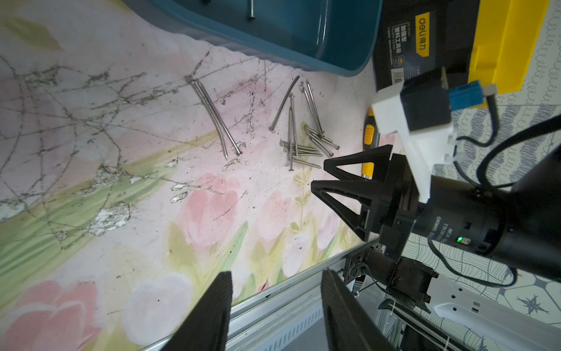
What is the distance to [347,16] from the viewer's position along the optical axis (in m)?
0.23

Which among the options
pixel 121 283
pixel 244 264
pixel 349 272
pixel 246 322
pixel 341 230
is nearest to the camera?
pixel 121 283

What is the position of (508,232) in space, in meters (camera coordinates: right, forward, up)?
(0.177, 0.150, -0.044)

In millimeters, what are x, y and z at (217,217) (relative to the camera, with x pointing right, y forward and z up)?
(-63, 209, -46)

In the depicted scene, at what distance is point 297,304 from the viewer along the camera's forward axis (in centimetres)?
35.0

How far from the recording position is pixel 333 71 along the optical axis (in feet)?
0.59

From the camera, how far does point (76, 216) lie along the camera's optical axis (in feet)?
0.45

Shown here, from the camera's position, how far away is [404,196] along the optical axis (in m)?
0.17

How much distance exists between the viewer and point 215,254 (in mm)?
218

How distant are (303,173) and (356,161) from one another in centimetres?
7.9

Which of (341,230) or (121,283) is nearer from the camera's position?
(121,283)

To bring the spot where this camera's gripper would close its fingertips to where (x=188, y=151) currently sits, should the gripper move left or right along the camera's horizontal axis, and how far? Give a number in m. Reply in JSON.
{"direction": "left", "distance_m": 0.079}

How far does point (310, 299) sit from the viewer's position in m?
0.38

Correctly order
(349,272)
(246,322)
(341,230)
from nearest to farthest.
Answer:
(246,322) < (341,230) < (349,272)

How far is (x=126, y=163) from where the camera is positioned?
14.8 cm

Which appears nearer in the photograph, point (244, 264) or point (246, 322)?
point (244, 264)

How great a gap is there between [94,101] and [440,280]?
0.55 m

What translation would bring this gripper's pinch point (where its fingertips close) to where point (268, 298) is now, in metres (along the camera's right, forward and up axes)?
(-0.013, 0.201, -0.130)

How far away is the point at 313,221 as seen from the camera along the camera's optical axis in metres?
0.33

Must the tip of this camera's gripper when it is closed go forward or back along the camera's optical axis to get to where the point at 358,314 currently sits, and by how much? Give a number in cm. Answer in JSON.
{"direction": "back", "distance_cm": 2.8}

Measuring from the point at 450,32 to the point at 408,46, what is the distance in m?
0.05

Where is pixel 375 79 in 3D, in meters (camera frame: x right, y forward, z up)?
(0.185, 0.367, 0.159)

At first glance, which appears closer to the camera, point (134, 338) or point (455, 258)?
point (134, 338)

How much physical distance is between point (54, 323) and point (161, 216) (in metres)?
0.09

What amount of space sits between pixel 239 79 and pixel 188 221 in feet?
0.45

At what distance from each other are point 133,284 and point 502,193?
318 mm

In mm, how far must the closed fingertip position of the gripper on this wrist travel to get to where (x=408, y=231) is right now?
127
